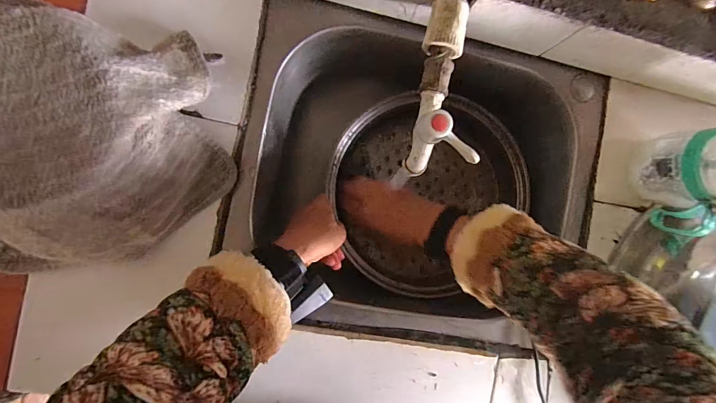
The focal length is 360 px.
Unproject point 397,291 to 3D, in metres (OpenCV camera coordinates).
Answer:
(0.052, 0.116, 0.465)

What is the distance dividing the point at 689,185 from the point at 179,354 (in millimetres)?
488

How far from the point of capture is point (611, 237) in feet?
1.393

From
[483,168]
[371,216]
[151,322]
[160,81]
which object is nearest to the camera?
[151,322]

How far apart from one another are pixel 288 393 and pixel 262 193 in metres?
0.222

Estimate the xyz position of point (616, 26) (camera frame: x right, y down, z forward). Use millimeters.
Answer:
(249, -168, 326)

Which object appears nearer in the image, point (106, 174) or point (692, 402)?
point (692, 402)

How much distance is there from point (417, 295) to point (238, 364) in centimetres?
24.1

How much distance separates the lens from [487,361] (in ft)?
1.361

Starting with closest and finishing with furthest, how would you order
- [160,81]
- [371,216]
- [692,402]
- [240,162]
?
[692,402] → [160,81] → [240,162] → [371,216]

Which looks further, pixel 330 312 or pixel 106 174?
pixel 330 312

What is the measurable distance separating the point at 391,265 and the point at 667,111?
0.444 m

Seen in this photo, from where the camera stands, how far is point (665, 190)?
0.373 m

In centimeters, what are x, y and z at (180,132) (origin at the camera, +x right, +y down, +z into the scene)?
(-16.7, -6.6, 35.4)

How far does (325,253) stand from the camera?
387 mm

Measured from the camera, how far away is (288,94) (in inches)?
17.54

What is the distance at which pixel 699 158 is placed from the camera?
331 mm

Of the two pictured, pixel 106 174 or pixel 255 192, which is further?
pixel 255 192

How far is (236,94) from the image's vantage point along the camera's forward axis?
1.318ft

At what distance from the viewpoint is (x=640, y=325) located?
23.7 cm

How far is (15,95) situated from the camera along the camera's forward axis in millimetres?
279

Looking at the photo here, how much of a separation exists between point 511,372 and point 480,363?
40 millimetres
